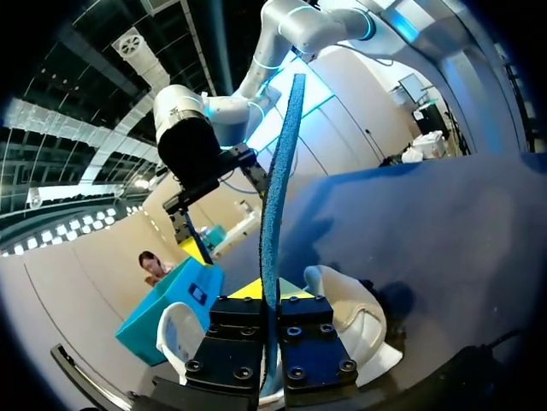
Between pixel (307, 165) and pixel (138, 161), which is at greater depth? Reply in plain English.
Of pixel (307, 165) and pixel (138, 161), the more distant from the viewpoint is pixel (138, 161).
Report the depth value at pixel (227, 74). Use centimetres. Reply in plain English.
The z-distance from the camera to pixel (227, 74) is 465 centimetres.
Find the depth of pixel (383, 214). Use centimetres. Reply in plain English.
Along the camera's viewing axis, pixel (383, 214) is 30 centimetres out.
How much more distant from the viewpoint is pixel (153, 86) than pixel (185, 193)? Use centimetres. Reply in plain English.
The difference in camera distance, pixel (153, 86) minus pixel (185, 193), is 300 centimetres.
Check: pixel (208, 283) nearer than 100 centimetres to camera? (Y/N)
Y
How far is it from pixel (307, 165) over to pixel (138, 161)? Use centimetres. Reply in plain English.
The distance of pixel (307, 165) from pixel (138, 161) is about 651 centimetres.
